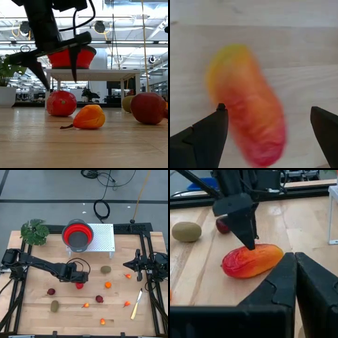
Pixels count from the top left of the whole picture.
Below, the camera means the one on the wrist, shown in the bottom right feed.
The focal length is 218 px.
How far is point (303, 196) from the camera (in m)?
0.773
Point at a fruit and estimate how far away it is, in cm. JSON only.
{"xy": [252, 261], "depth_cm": 40.5}
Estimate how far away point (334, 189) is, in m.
0.428
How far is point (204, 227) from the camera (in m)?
0.620
